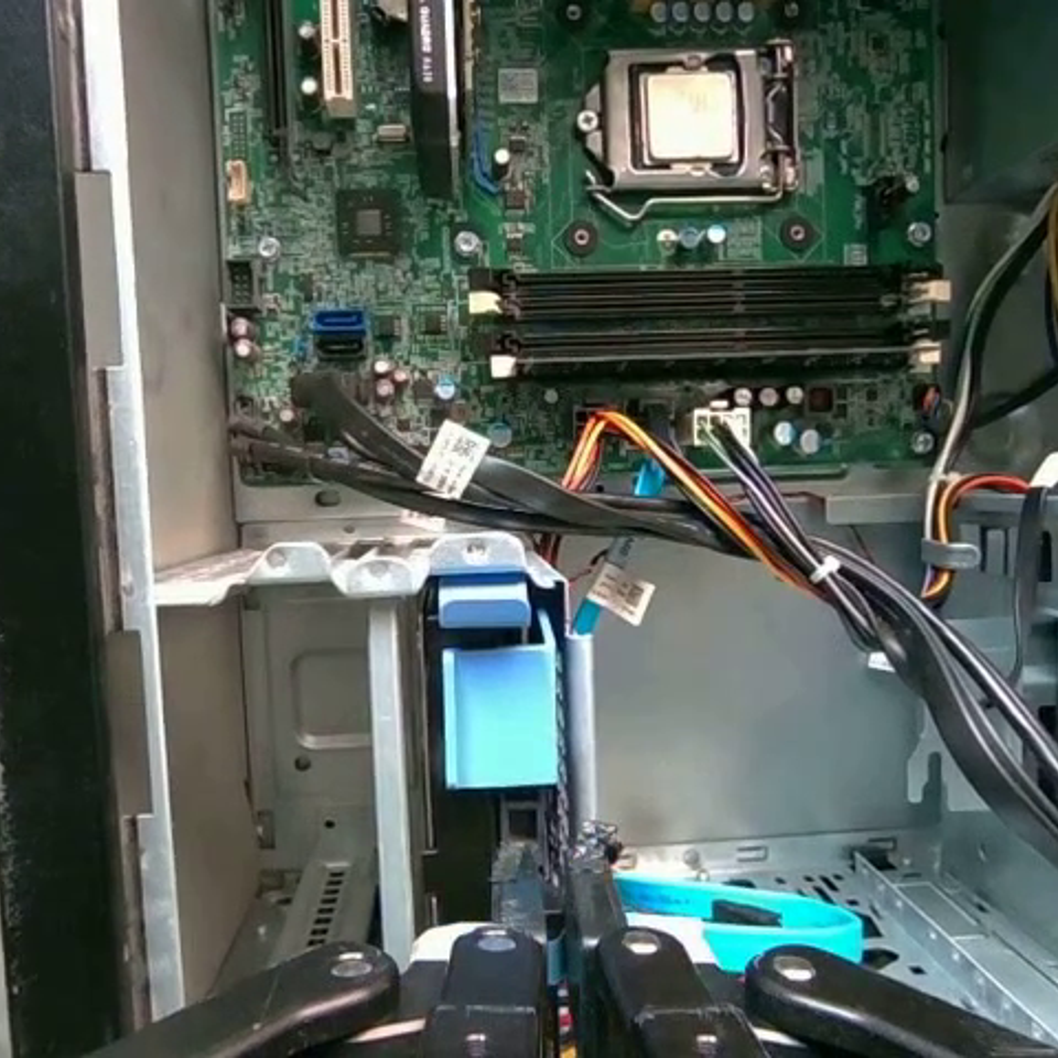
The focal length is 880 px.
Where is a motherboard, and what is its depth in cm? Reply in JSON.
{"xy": [514, 214], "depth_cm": 29.3}
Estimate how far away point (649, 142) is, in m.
0.289
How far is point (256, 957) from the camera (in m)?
0.251
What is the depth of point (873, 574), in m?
0.255
